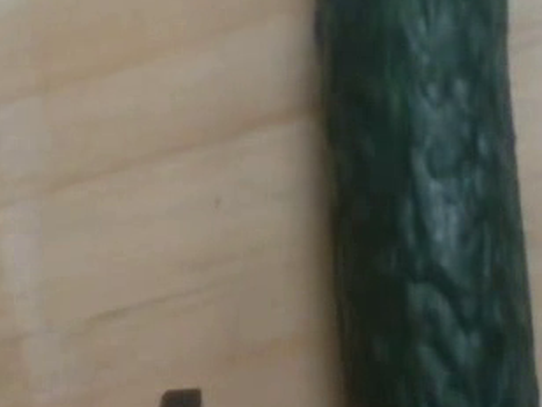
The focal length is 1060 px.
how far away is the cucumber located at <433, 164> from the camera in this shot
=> roughly 201 mm
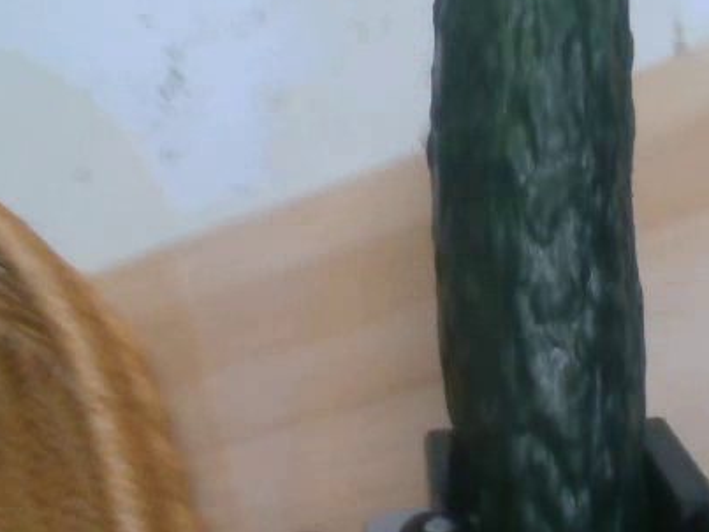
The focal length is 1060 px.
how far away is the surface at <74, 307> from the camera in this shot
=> roughly 281 mm
